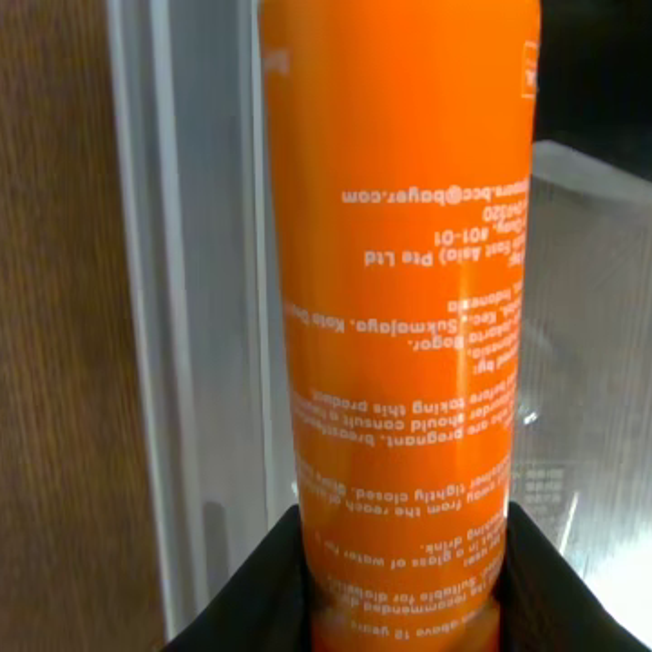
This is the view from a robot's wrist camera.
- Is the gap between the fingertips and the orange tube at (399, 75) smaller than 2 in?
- no
